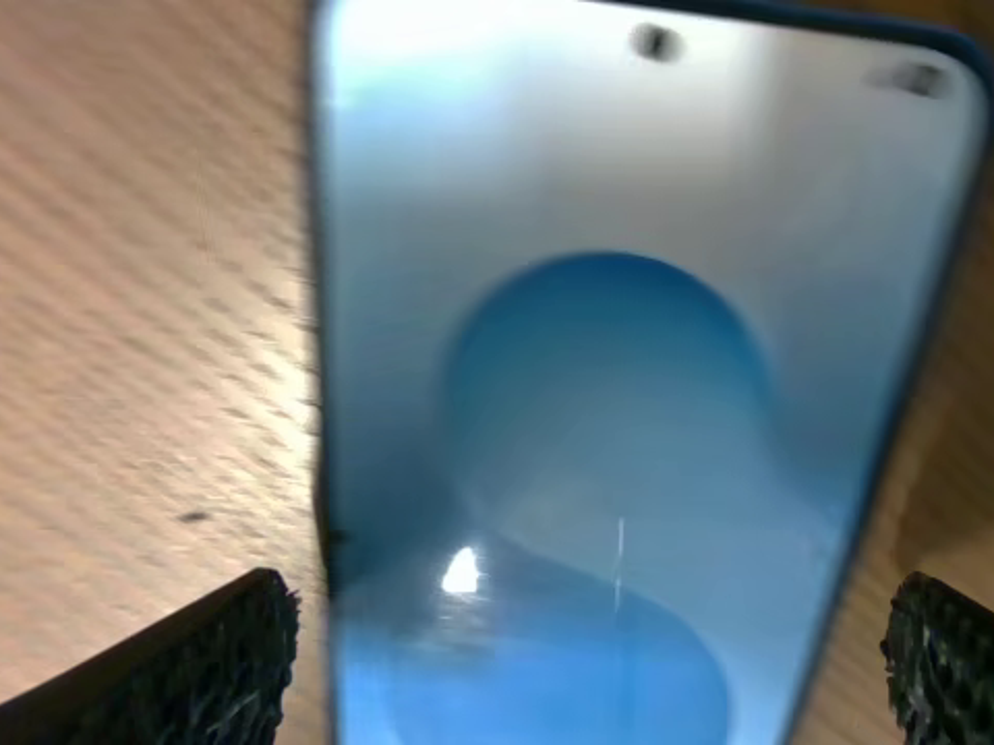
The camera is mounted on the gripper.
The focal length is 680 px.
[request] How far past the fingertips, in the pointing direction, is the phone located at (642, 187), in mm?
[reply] 16 millimeters.
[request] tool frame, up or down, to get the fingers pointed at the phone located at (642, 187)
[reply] Up.
